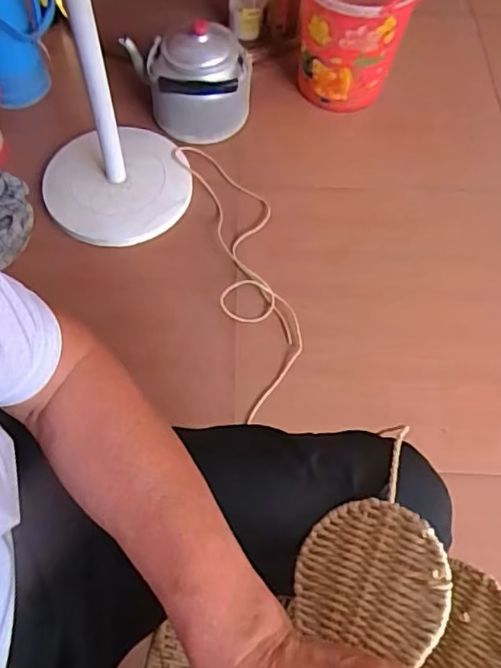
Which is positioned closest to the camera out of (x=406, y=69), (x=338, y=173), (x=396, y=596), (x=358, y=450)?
(x=396, y=596)

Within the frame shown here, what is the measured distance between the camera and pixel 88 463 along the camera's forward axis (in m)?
0.386

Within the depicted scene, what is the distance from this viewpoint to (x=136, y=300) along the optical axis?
3.370 ft

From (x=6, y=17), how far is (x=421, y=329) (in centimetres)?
94.1

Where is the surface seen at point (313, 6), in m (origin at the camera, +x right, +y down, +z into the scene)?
(0.113, -0.599, 1.089)

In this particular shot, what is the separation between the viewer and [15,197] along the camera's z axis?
1085mm

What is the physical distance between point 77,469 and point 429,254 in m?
0.943

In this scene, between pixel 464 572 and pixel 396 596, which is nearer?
pixel 396 596

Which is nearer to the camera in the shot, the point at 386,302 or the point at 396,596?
the point at 396,596

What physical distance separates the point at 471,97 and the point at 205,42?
0.608 meters

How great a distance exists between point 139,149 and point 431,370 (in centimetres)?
68.9

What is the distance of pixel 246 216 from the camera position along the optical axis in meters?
1.155

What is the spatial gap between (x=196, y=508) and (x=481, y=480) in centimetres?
71.4

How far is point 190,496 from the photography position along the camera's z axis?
391 millimetres

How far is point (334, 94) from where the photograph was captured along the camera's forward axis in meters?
1.261

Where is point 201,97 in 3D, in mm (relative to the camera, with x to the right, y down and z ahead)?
(-94, -450, 1118)

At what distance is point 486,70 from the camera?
4.373ft

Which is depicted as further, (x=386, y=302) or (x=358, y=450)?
(x=386, y=302)

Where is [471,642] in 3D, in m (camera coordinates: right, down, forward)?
(0.171, 0.240, 0.478)

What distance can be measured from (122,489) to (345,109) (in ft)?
3.656

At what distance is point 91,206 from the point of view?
1.097 m

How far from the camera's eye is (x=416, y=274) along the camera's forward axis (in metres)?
1.154

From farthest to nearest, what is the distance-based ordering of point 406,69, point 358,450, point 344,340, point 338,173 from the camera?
point 406,69 > point 338,173 > point 344,340 > point 358,450
